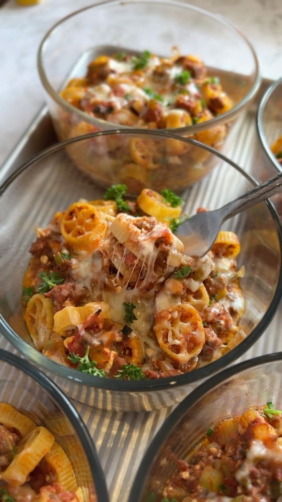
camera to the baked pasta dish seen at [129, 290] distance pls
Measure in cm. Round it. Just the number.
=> 41
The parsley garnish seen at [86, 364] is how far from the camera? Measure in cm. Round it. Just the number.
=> 38
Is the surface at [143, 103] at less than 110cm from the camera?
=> yes
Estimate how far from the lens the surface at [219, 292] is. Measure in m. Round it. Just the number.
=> 0.43
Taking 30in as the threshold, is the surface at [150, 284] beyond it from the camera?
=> no
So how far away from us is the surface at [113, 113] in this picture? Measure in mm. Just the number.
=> 513
